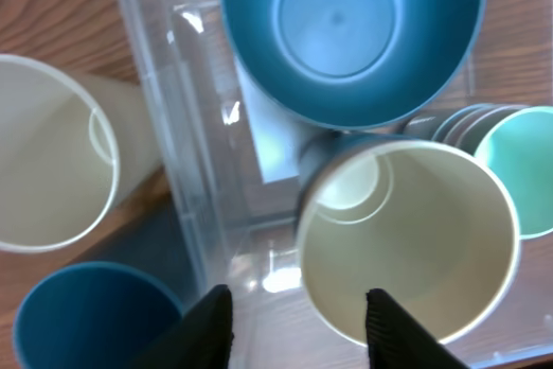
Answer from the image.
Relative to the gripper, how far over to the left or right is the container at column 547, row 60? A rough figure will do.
9 inches right to line up with the container.

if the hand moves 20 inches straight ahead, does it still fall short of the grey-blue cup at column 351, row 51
Nope

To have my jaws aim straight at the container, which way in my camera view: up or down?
Go up.

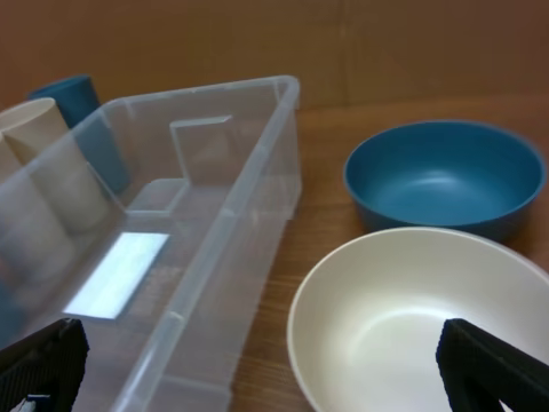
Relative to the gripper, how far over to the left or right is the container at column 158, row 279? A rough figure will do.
4 inches left to line up with the container at column 158, row 279.

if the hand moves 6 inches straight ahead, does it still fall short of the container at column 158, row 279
Yep

